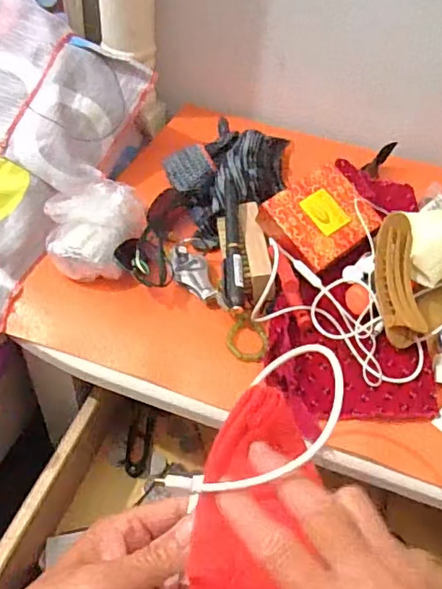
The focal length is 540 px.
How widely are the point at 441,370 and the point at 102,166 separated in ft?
1.187

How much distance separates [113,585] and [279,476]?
0.311ft

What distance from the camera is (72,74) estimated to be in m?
0.523

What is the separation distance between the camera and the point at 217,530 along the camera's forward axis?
26.0 cm

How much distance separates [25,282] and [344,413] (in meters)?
0.279

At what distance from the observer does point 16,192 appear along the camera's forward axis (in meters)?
0.477

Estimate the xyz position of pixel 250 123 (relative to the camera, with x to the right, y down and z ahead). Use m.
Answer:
(0.035, -0.199, 0.625)

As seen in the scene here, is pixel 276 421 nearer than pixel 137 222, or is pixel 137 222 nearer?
pixel 276 421

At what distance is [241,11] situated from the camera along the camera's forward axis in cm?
60.9

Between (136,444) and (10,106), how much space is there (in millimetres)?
338

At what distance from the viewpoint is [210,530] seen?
259mm

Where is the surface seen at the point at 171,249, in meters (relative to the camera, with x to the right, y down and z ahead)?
(-0.044, -0.041, 0.484)

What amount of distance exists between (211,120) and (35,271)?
0.294 metres

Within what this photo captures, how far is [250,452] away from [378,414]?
0.134 metres

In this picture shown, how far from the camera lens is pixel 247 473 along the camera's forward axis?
11.21 inches

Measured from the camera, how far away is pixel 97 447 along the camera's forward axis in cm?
52.2

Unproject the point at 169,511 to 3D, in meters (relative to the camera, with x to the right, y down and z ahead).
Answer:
(-0.030, 0.125, 0.322)

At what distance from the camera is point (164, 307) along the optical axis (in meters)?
0.457

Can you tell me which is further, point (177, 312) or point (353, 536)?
point (177, 312)

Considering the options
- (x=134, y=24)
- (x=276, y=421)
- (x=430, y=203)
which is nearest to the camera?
(x=276, y=421)

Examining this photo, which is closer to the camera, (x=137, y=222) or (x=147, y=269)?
(x=147, y=269)

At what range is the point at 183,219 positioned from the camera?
1.733 ft

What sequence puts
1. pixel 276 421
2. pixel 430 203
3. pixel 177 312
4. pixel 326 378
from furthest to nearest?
pixel 430 203 → pixel 177 312 → pixel 326 378 → pixel 276 421
